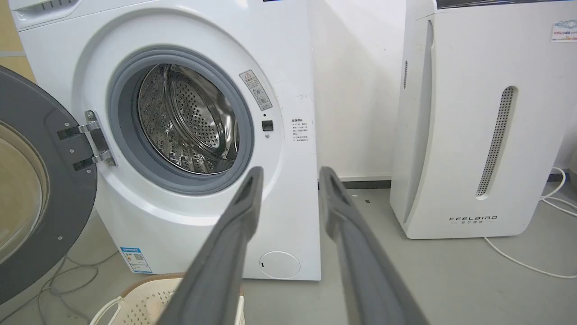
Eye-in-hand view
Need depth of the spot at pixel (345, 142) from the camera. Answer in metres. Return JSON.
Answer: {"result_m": 0.971}
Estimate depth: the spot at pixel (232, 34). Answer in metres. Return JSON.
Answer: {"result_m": 0.382}
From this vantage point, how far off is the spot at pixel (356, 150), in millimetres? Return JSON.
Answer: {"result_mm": 977}
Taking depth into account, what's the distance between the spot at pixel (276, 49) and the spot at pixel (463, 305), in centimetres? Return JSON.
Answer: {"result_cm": 74.7}
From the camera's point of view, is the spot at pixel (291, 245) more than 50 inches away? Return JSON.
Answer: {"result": false}
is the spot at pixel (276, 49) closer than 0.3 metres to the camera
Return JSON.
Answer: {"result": false}
